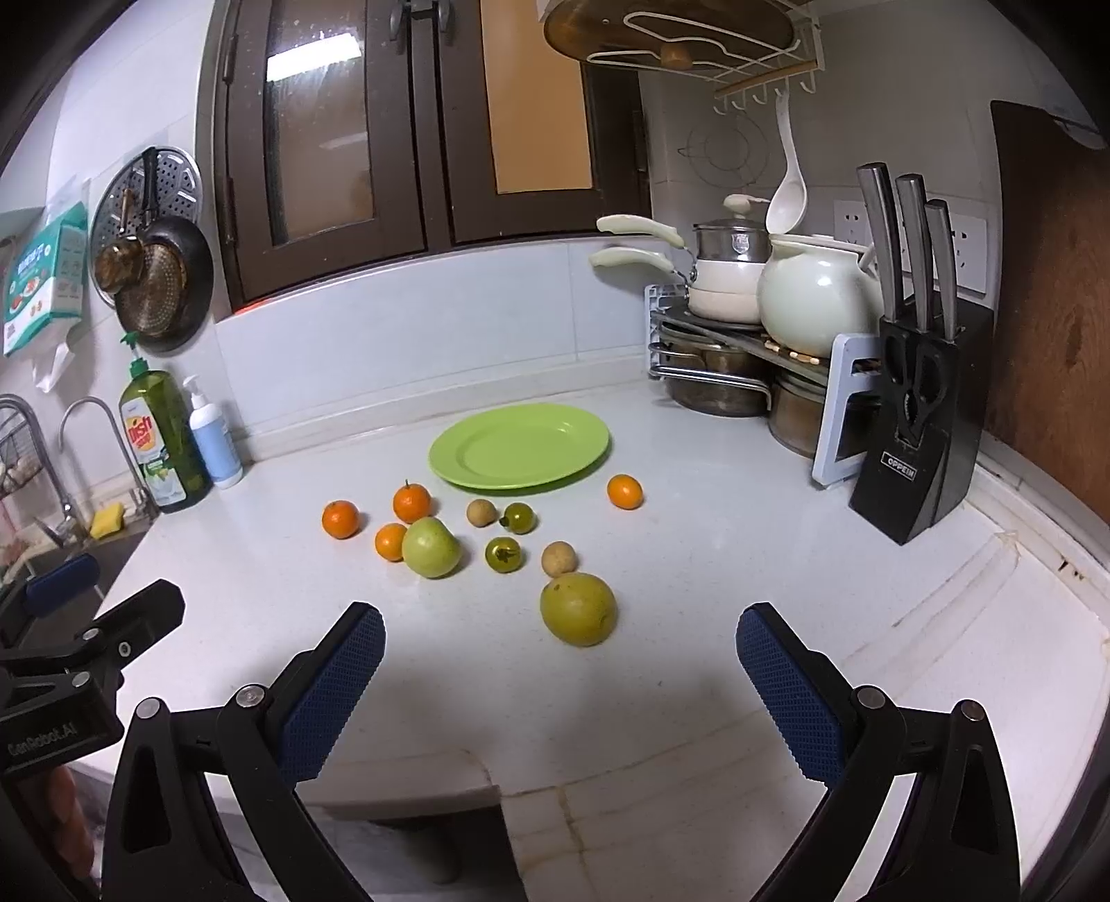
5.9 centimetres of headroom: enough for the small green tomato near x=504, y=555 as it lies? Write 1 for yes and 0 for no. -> 1
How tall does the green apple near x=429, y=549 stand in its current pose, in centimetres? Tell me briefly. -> Its top is 5 centimetres up.
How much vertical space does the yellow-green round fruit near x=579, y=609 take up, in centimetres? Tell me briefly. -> It's 5 centimetres tall.
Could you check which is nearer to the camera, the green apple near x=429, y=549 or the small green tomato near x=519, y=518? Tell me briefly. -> The green apple is in front.
